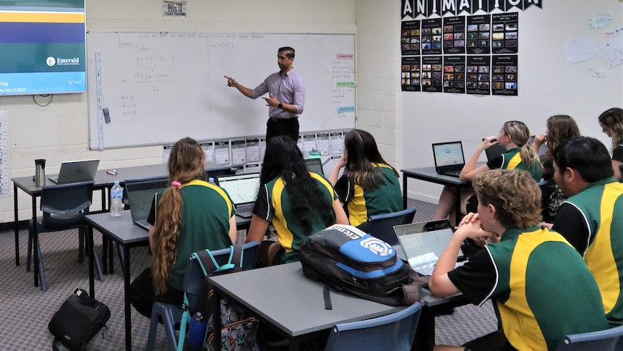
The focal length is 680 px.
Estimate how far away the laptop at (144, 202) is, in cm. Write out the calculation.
Edges: (146, 179), (147, 230)
Real size ≈ 27.9 cm
Size in the image = √((147 − 146)² + (230 − 179)²) = 51 px
Distance from the camera = focal length × real size ÷ size in the image = 680 × 27.9 ÷ 51 = 372.0 cm
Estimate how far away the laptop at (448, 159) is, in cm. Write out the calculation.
Edges: (455, 141), (455, 177)
Real size ≈ 27.8 cm
Size in the image = 177 − 141 = 36 px
Distance from the camera = focal length × real size ÷ size in the image = 680 × 27.8 ÷ 36 = 525.1 cm
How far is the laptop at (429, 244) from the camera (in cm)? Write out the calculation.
Edges: (399, 245), (453, 228)
Real size ≈ 22.1 cm
Size in the image = √((453 − 399)² + (245 − 228)²) = 57 px
Distance from the camera = focal length × real size ÷ size in the image = 680 × 22.1 ÷ 57 = 263.6 cm
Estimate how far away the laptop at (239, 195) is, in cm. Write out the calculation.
Edges: (244, 174), (244, 218)
Real size ≈ 25.4 cm
Size in the image = 218 − 174 = 44 px
Distance from the camera = focal length × real size ÷ size in the image = 680 × 25.4 ÷ 44 = 392.5 cm
